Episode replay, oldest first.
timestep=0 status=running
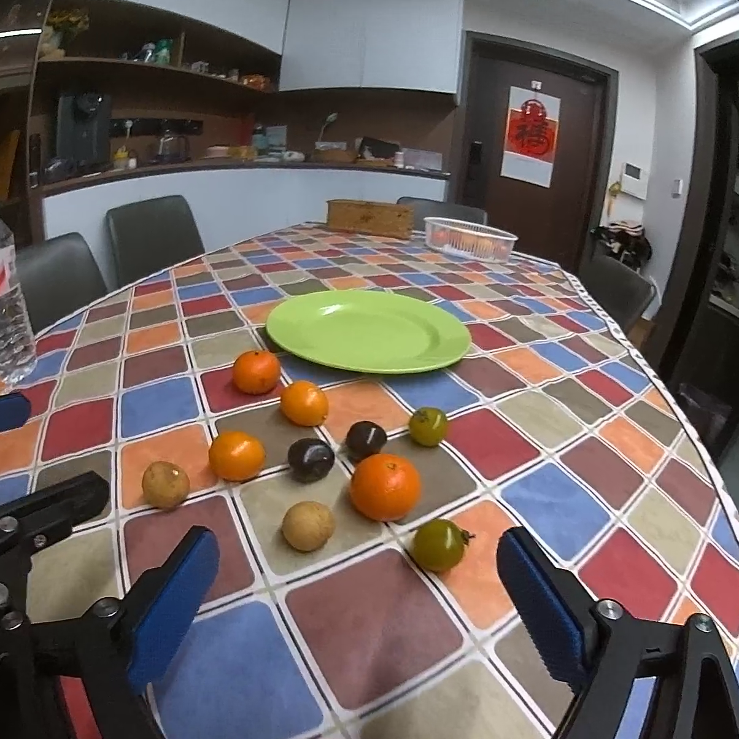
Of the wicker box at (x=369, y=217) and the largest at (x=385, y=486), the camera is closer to the largest.
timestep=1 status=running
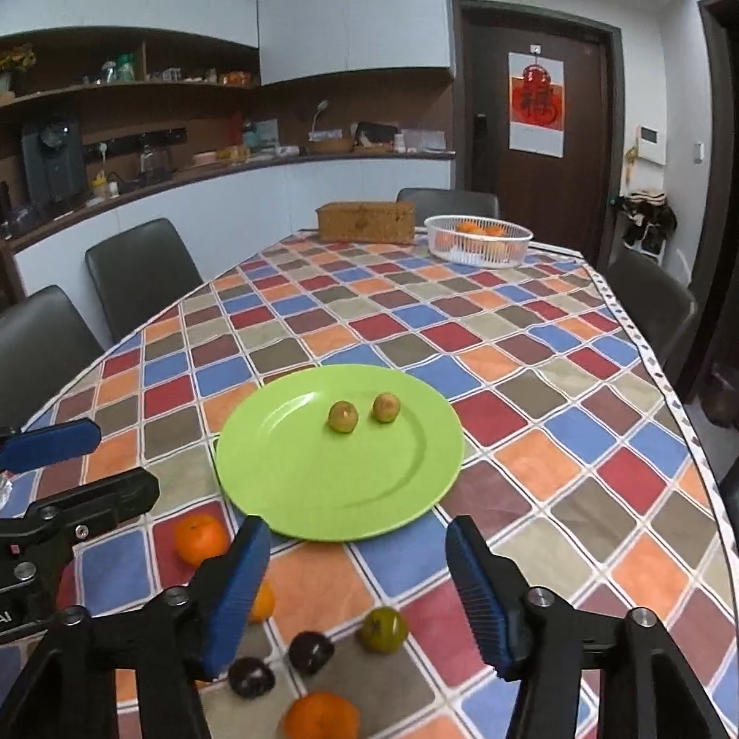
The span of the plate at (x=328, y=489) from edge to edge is 21.6 centimeters.
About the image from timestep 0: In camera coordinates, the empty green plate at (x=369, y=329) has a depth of 42.0 centimeters.
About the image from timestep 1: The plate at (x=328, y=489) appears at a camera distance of 30.4 centimeters.
